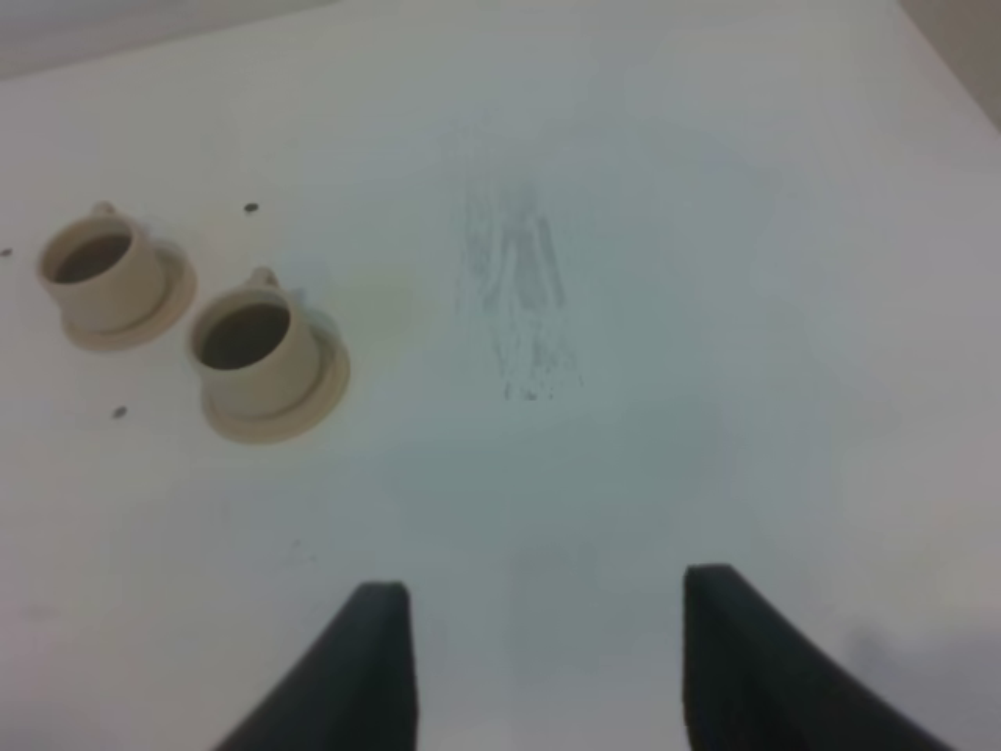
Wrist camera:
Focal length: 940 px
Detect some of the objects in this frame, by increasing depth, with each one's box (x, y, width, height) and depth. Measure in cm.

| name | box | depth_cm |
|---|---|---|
| beige cup | [188, 269, 159, 174] | 44.6 |
| beige saucer | [202, 325, 148, 119] | 48.2 |
| beige cup | [38, 202, 158, 147] | 50.0 |
| beige saucer | [63, 246, 134, 106] | 55.1 |

